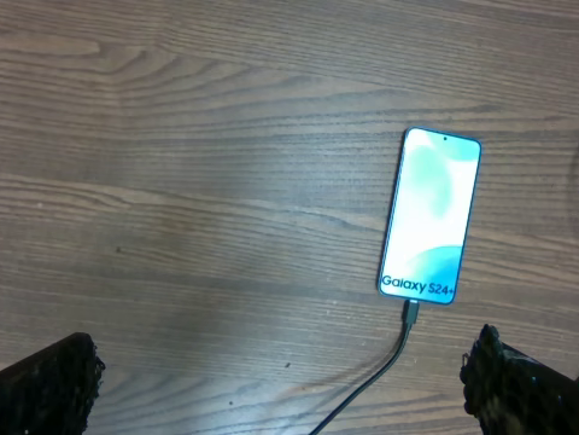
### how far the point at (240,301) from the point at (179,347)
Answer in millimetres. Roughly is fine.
68 mm

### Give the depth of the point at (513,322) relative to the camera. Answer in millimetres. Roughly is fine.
384 mm

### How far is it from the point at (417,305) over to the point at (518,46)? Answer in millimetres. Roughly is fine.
270 mm

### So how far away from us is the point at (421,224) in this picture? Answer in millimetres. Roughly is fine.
363 mm

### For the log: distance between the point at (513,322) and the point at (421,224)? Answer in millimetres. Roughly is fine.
140 mm

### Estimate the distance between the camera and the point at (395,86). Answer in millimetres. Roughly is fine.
367 mm

